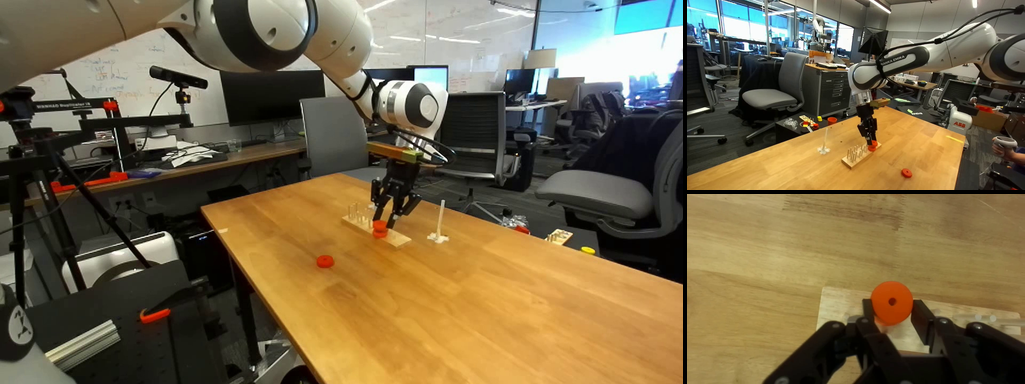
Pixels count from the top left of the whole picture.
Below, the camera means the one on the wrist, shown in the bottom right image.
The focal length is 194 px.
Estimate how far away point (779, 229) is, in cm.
20.8
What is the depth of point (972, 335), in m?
0.115
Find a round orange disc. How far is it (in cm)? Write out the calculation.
Position in the image: (892, 313)
Edges: (876, 286), (902, 321)
Size in pixels = √((902 - 876)² + (321 - 286)²) = 44 px
True size ≈ 3.6 cm
Distance from the camera = focal length · true size / size in pixels = 194 · 3.6 / 44 = 15.9 cm
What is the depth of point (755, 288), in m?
0.197
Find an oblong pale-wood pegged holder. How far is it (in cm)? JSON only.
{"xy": [835, 304], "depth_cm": 20.3}
